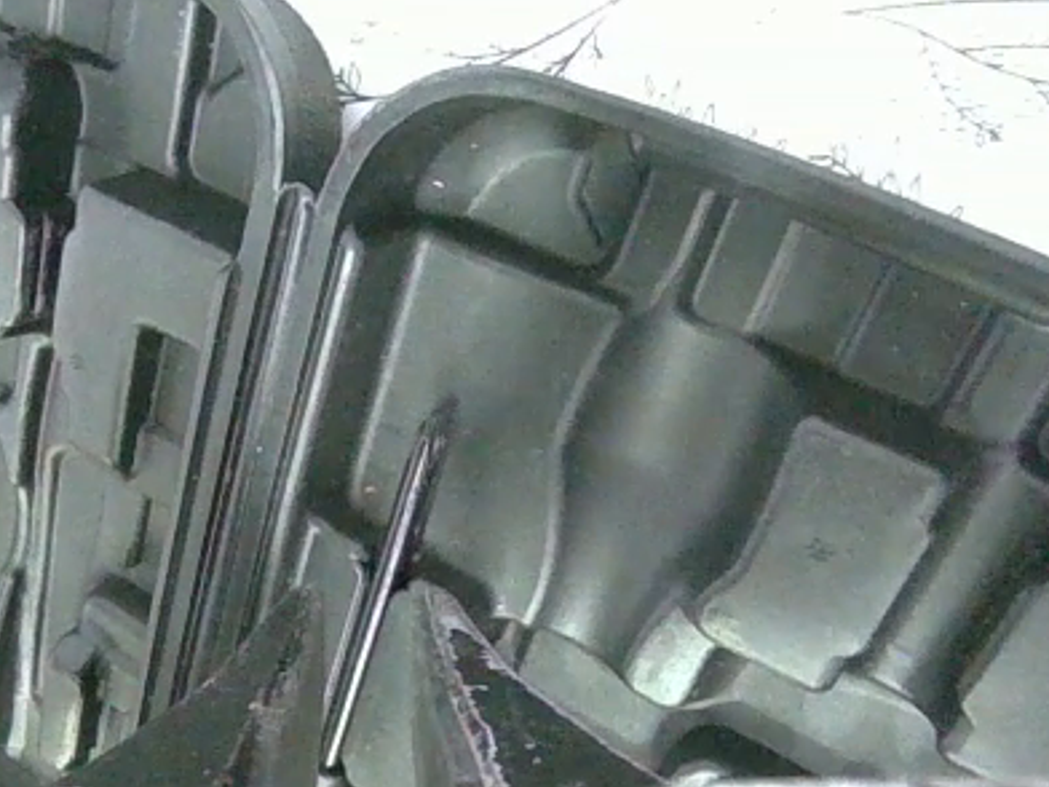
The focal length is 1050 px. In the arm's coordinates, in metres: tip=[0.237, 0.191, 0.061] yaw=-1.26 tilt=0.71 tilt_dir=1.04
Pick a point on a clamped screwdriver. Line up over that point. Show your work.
Clamped screwdriver: pixel (389, 571)
Where the gripper would land: (478, 518)
Offset right in the image ≈ -0.014 m
Offset up in the image ≈ -0.010 m
Image right, in the arm's axes = (cos(yaw), sin(yaw)) = (cos(-1.26), sin(-1.26)) = (0.306, -0.952)
Image up, in the arm's axes = (-sin(yaw), cos(yaw)) = (0.952, 0.306)
Move = offset right × image right + offset up × image up = -0.014 × (0.306, -0.952) + (-0.010) × (0.952, 0.306) = (-0.014, 0.010) m
Target = tip + move = (0.237, 0.191) + (-0.014, 0.010) = (0.223, 0.201) m
Length of the move = √((-0.014)² + 0.010²) = 0.017 m
Lined up before moving (within 0.02 m)? 0.017 < 0.02, so yes
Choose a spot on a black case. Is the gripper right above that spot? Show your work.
Black case: pixel (828, 485)
Where the gripper would land: (478, 518)
Offset right in the image ≈ 0.055 m
Offset up in the image ≈ 0.018 m
Image right, in the arm's axes = (cos(yaw), sin(yaw)) = (cos(-1.26), sin(-1.26)) = (0.306, -0.952)
Image up, in the arm's axes = (-sin(yaw), cos(yaw)) = (0.952, 0.306)
Move = offset right × image right + offset up × image up = 0.055 × (0.306, -0.952) + 0.018 × (0.952, 0.306) = (0.034, -0.047) m
Target = tip + move = (0.237, 0.191) + (0.034, -0.047) = (0.271, 0.144) m
Length of the move = √(0.034² + (-0.047)²) = 0.058 m
Lined up (within 0.02 m)? 0.058 ≥ 0.02, so no
